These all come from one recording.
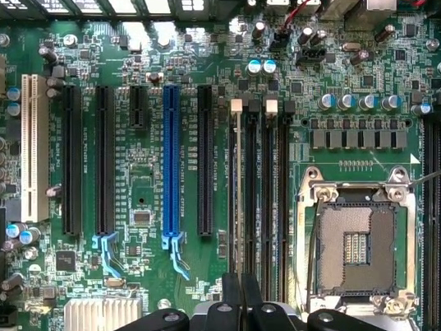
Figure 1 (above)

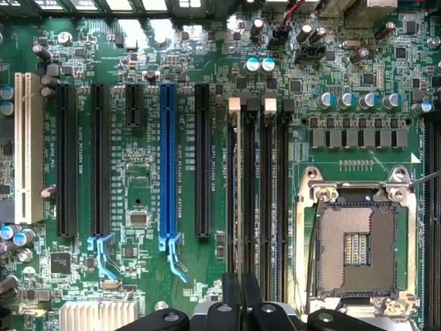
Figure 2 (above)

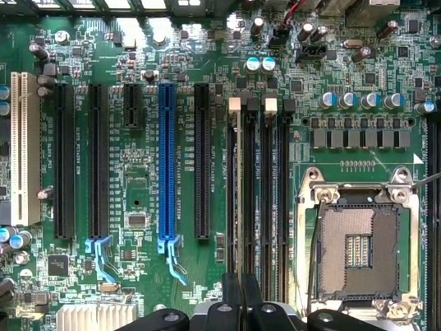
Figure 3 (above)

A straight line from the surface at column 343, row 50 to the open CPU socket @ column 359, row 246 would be 12.1 centimeters long.
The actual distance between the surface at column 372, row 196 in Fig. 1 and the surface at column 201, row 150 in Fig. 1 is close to 11.3 centimeters.
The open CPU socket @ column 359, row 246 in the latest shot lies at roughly 19.9 centimeters from the camera.
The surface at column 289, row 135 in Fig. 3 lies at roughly 19.6 centimeters from the camera.
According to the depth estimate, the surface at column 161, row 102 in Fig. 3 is 18.8 centimeters from the camera.
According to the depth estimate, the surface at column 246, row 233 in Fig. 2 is 19.9 centimeters from the camera.
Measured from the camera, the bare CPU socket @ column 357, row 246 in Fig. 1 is 20.6 centimeters away.
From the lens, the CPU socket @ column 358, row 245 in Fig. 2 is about 20.3 centimeters away.
